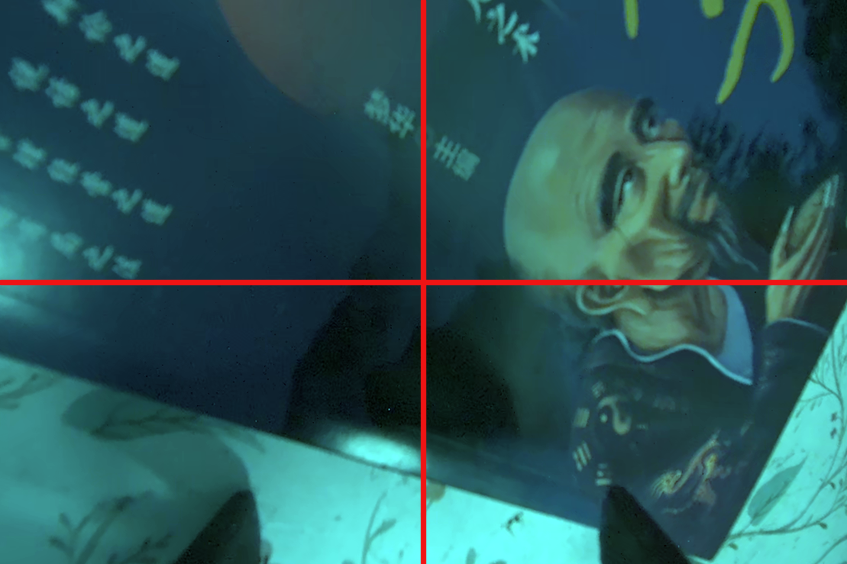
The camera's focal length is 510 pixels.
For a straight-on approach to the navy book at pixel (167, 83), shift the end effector 3.3cm to the left and 7.3cm up.
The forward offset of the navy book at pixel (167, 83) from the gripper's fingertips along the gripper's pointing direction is 0.5cm.
